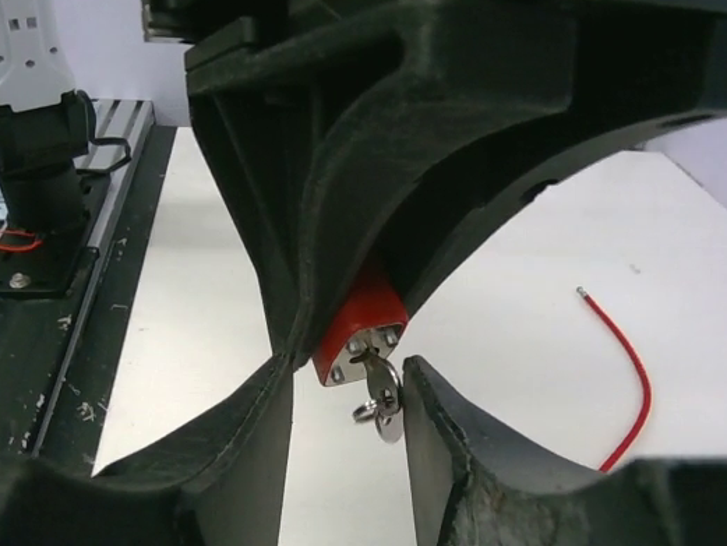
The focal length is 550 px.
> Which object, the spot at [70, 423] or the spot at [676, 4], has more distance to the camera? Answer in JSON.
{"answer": "spot at [70, 423]"}
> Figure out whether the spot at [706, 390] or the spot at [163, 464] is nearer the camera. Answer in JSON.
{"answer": "spot at [163, 464]"}
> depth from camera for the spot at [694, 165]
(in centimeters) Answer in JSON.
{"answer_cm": 76.6}
